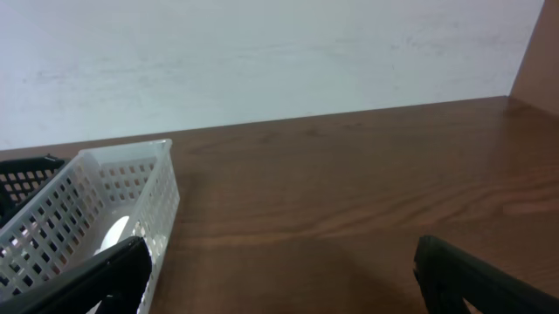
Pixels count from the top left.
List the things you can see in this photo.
A white perforated basket with a white object inside, a black item behind it, a brown wooden surface, a pale wall and two dark gripper fingers.
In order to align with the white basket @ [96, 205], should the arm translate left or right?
left
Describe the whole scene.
A brown wooden surface stretches back to a plain, pale wall, and most of it is empty. On the left is a white basket with holes in its sides and something white inside, with a black item behind it. Two dark gripper fingers reach in from the lower corners.
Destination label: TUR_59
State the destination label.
TUR_59
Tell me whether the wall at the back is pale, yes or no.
Yes, the wall at the back is pale.
